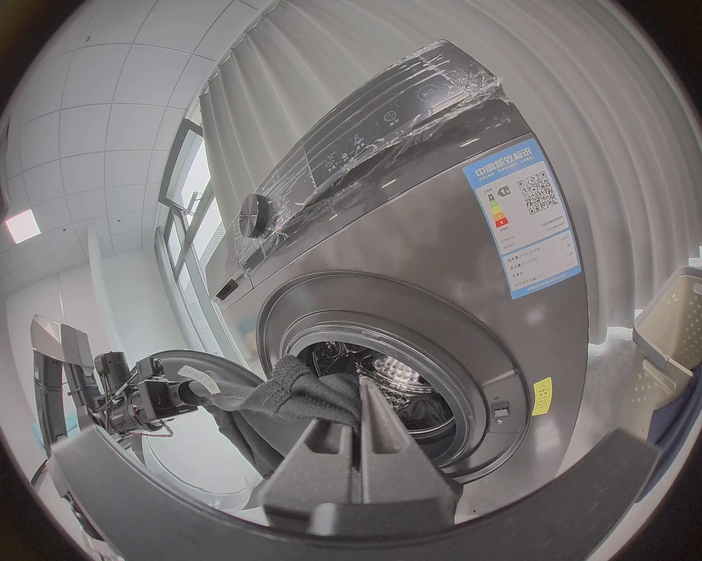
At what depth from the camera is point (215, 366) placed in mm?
304

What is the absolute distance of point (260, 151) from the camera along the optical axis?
85.5cm

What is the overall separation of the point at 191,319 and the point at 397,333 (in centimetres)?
402.5

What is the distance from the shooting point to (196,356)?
298 millimetres

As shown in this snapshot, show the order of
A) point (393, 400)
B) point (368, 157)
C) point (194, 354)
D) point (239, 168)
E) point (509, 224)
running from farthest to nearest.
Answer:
point (239, 168) → point (393, 400) → point (194, 354) → point (368, 157) → point (509, 224)

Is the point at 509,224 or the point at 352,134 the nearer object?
the point at 509,224

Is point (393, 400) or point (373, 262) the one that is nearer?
point (373, 262)

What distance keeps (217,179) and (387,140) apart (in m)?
1.494

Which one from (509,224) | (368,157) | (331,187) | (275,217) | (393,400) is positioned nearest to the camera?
(509,224)

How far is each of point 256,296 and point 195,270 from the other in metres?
2.824

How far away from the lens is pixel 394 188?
147 millimetres

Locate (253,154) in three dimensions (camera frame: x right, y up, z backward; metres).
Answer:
(-0.558, 0.715, -0.885)

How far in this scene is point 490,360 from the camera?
0.150 m

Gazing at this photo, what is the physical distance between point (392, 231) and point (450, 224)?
48 mm

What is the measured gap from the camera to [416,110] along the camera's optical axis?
111 mm

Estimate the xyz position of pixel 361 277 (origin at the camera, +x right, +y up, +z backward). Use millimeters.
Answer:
(11, 3, -195)

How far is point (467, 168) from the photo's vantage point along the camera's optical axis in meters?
0.116

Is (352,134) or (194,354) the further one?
(194,354)

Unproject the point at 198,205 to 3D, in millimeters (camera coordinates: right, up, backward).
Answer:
(-1805, 877, -1773)

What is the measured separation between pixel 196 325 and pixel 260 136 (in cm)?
333.7

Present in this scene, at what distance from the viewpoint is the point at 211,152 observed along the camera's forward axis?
1070mm

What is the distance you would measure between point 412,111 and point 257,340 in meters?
0.410

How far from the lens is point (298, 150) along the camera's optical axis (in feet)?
0.603
